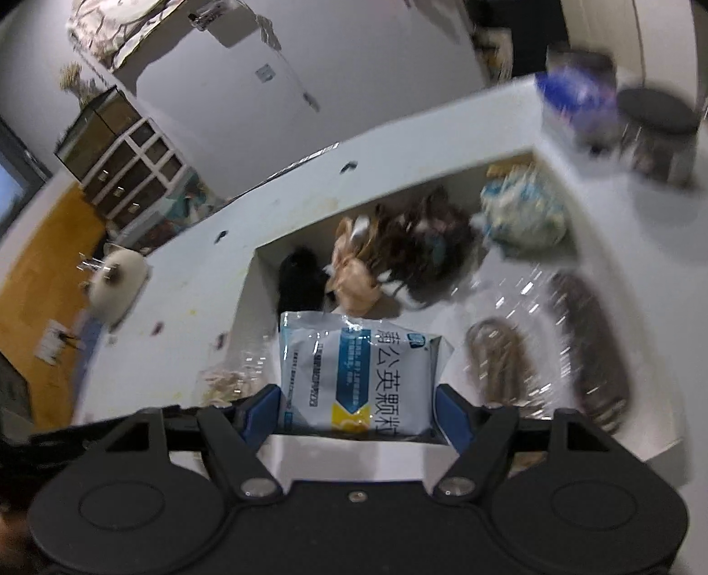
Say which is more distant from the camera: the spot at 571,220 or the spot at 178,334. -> the spot at 178,334
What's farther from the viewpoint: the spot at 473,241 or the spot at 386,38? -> the spot at 386,38
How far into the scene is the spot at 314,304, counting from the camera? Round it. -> 33 cm
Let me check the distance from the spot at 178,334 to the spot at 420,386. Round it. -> 43 cm
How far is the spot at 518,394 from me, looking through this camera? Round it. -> 19 cm
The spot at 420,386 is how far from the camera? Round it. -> 13 cm
